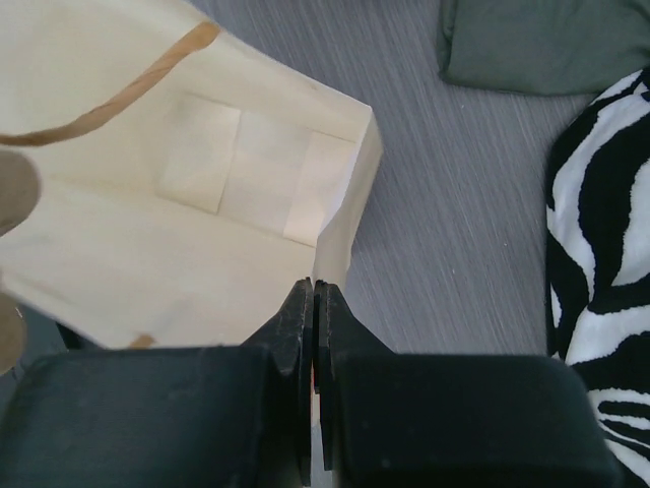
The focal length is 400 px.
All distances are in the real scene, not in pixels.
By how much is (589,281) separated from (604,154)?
0.393 feet

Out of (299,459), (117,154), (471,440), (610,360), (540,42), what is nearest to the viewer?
(471,440)

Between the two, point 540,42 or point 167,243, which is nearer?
point 167,243

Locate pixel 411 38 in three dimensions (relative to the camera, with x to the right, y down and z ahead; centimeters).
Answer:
(8.8, -21.2, 40.8)

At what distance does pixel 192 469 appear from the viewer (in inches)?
1.16

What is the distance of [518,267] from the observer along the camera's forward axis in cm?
43.7

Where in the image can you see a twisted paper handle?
[126,96]

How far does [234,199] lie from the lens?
26.1cm

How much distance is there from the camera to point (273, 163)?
258 millimetres

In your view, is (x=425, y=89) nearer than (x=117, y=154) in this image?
No

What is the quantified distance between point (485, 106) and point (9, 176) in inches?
16.17

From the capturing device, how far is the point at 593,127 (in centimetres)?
38.3

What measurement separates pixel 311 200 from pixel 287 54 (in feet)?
0.720

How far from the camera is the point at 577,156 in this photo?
39.0cm

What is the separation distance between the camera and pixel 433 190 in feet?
1.391

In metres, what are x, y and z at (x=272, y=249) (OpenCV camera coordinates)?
(-0.035, 0.004, 0.258)

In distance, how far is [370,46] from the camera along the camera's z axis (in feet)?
1.334

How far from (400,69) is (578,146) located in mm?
194
